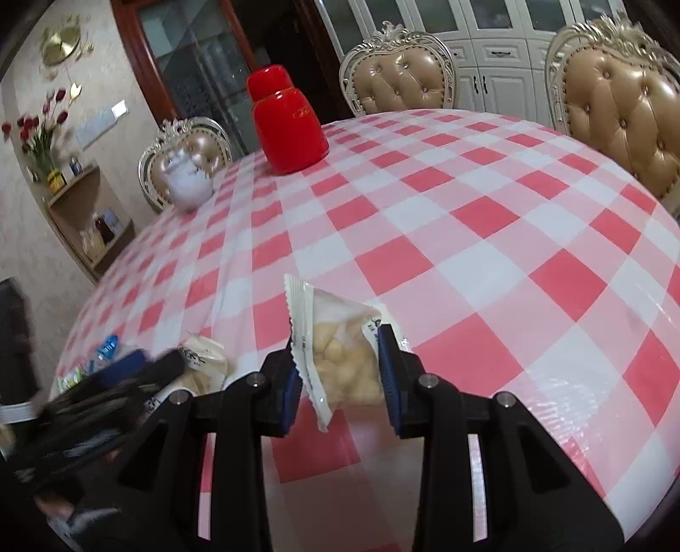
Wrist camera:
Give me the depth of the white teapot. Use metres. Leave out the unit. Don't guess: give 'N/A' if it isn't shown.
0.522

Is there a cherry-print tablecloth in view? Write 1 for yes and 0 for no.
0

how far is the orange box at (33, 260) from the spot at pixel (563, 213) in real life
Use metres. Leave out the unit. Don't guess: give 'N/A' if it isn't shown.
N/A

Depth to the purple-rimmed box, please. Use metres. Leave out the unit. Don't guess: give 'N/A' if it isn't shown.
N/A

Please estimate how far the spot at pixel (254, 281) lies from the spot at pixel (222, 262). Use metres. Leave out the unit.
0.093

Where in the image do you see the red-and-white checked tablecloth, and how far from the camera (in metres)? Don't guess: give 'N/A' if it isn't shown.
(488, 237), 0.205 meters

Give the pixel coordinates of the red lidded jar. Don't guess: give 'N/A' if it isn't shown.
(289, 123)

